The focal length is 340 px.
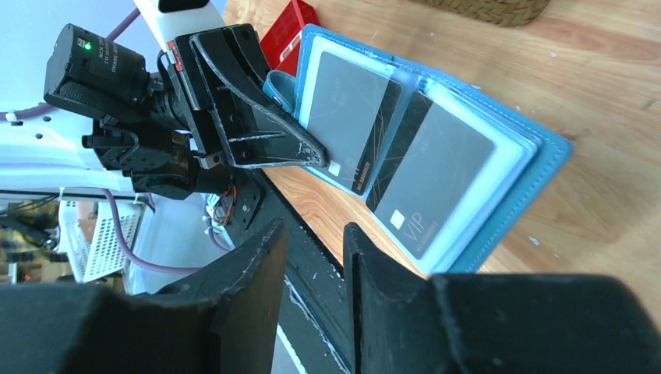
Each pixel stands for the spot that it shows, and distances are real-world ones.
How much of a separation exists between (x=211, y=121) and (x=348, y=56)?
0.127 meters

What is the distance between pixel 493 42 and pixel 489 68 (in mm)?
21

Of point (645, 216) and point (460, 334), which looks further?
point (645, 216)

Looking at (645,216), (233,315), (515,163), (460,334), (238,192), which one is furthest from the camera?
(238,192)

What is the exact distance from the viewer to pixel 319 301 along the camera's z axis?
0.373m

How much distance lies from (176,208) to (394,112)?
0.617 m

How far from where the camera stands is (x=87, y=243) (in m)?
0.861

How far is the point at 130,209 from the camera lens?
31.98 inches

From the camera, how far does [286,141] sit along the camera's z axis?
241 millimetres

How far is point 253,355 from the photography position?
9.1 cm

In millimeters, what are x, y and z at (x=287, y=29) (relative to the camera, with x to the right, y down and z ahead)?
(-51, -198, 426)

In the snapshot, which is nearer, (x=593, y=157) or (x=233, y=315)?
(x=233, y=315)

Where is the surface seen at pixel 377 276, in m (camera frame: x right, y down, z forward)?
(0.012, 0.022, 0.082)

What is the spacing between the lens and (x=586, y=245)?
20.9cm

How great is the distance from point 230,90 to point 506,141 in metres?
0.188

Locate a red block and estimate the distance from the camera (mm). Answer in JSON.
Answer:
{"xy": [284, 35], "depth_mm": 431}

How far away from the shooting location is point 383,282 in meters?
0.077

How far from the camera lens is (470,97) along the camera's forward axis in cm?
15.7
